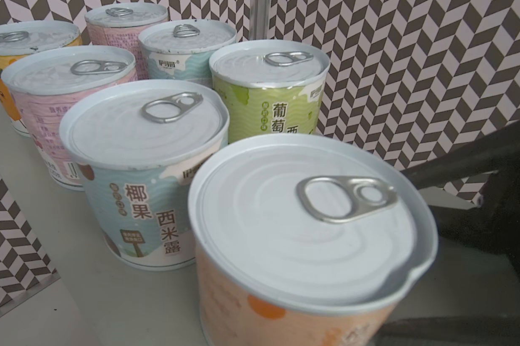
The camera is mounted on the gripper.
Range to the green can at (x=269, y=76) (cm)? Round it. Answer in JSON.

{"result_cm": 17}

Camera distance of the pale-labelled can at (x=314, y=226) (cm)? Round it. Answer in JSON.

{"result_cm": 9}

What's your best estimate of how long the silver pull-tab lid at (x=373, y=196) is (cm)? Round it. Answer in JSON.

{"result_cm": 3}

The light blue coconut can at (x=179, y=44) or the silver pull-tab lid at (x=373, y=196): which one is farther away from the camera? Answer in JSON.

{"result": "light blue coconut can"}

